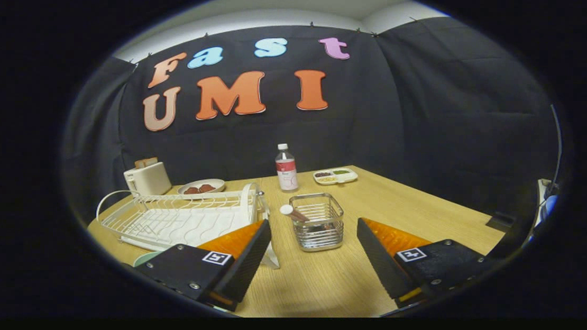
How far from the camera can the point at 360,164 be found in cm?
86.8

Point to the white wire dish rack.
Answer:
(175,219)

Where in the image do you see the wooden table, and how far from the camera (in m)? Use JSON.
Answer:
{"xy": [413, 208], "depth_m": 0.324}

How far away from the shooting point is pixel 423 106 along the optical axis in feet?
2.232

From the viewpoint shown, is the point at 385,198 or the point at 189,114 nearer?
the point at 385,198

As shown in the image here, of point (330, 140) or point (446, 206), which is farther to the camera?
point (330, 140)

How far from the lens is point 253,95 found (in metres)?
0.746

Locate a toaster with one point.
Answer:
(147,177)

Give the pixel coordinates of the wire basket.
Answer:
(317,222)

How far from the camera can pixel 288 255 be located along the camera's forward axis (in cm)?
25.0

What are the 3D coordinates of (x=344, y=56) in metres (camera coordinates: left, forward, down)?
(-0.272, 0.759, -0.697)

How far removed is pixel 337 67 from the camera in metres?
0.766

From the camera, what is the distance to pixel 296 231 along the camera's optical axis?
0.853 ft

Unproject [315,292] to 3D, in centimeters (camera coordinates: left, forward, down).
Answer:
(-2.4, 16.4, 18.9)

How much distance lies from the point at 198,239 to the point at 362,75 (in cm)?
106.3

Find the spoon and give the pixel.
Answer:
(293,211)

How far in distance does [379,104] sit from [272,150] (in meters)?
0.647

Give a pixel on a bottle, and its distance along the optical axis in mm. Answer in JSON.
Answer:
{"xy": [286, 167], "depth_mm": 534}

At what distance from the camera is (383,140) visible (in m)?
0.857

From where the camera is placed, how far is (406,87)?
0.740 meters

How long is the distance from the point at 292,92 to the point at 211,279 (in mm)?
845

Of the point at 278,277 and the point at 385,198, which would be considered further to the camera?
the point at 385,198

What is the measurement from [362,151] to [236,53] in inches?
35.60
